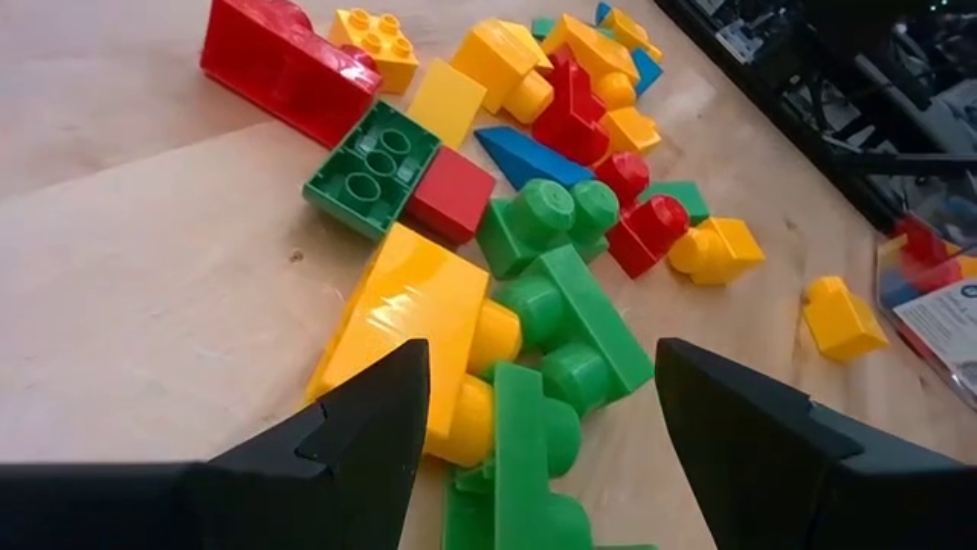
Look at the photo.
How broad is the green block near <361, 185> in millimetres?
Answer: To grasp the green block near <361, 185>, the gripper must open about 32 mm.
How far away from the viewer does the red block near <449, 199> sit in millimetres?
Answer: The z-distance from the camera to the red block near <449, 199> is 201 mm.
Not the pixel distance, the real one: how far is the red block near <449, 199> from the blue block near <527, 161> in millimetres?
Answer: As the crow flies, the red block near <449, 199> to the blue block near <527, 161> is 74 mm.
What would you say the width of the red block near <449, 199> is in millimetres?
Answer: In reality, the red block near <449, 199> is 29 mm wide.
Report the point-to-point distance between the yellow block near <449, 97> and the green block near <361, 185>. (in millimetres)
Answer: Going straight from the yellow block near <449, 97> to the green block near <361, 185> covers 82 mm.
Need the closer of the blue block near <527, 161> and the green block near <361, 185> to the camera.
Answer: In this photo, of the blue block near <527, 161> and the green block near <361, 185>, the one closer to the camera is the green block.
